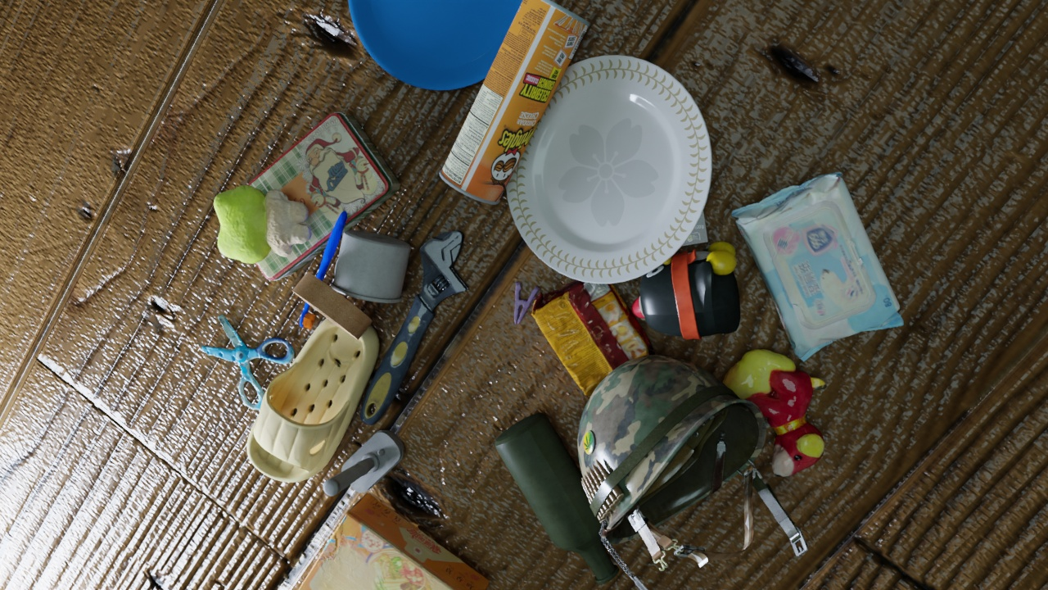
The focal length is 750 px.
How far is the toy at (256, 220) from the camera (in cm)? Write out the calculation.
Edges: (218, 233), (310, 233)
Actual size across the line of sight ≈ 10.8 cm
Apparent size = 310 - 218 = 92 px
Distance = focal length · actual size / apparent size = 750 · 10.8 / 92 = 88.0 cm
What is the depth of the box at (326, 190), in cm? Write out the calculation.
Edges: (256, 265), (385, 163)
Actual size across the line of sight ≈ 19.8 cm
Apparent size = √((385 - 256)² + (265 - 163)²) = 164 px
Distance = focal length · actual size / apparent size = 750 · 19.8 / 164 = 90.5 cm
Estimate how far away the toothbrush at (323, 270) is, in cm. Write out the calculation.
Edges: (341, 211), (304, 328)
Actual size across the line of sight ≈ 14.9 cm
Apparent size = √((341 - 304)² + (328 - 211)²) = 123 px
Distance = focal length · actual size / apparent size = 750 · 14.9 / 123 = 90.9 cm
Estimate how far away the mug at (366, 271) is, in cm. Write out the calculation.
Edges: (336, 259), (405, 274)
Actual size across the line of sight ≈ 8.4 cm
Apparent size = √((405 - 336)² + (274 - 259)²) = 71 px
Distance = focal length · actual size / apparent size = 750 · 8.4 / 71 = 88.7 cm
